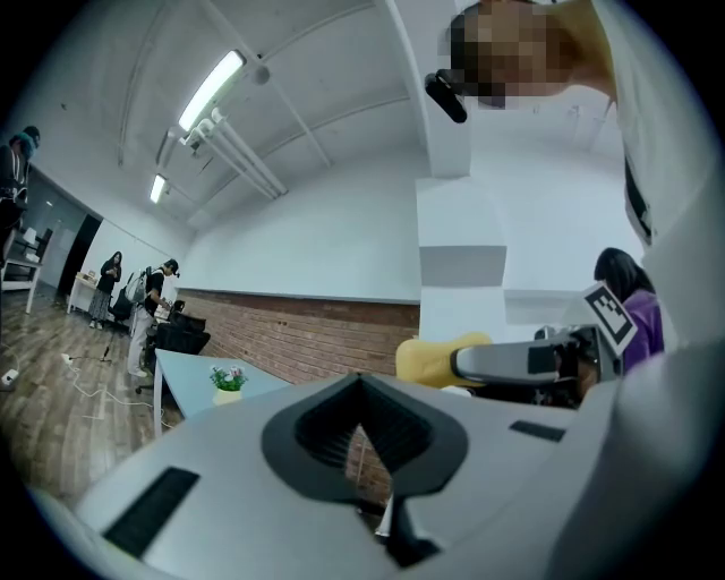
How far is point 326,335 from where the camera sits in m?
1.182

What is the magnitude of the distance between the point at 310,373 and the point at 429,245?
43.91 inches

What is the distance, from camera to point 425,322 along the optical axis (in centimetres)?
79.8

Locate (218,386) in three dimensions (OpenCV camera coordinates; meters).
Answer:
(-0.607, 0.413, 0.537)

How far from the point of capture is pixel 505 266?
782 mm

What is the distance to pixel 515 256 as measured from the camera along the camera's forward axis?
0.775 m

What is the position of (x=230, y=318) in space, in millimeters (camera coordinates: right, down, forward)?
(-1545, 349, 1716)

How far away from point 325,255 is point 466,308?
0.995 m

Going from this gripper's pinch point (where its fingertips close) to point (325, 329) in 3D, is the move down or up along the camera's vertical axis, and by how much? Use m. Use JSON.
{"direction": "down", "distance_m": 0.235}

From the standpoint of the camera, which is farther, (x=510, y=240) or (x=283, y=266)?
(x=283, y=266)

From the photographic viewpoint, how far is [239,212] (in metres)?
2.435

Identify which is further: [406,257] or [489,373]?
[406,257]

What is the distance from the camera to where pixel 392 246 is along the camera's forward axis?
1080mm

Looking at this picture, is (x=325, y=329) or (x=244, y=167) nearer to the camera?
(x=325, y=329)

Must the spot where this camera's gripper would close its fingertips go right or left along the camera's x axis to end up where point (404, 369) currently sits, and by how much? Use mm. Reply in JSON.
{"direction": "right", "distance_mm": 26}

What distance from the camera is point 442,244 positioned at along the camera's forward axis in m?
0.730

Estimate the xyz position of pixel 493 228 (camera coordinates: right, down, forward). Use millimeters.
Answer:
(620, -289, 664)

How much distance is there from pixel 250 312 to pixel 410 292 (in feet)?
5.225

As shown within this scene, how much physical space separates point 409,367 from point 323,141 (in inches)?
90.17

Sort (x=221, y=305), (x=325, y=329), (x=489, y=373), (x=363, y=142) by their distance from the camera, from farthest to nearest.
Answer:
(x=221, y=305) → (x=363, y=142) → (x=325, y=329) → (x=489, y=373)

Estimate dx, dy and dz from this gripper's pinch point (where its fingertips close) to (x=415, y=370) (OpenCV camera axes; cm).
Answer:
(3.3, 1.0, 1.2)

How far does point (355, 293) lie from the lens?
105.5 cm

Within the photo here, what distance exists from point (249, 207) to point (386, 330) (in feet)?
9.149

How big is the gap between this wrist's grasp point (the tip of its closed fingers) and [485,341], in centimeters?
11.1

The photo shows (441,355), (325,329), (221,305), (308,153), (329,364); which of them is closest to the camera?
(441,355)

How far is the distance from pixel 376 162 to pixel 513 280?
5.262 feet

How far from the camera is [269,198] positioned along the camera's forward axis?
6.926 feet
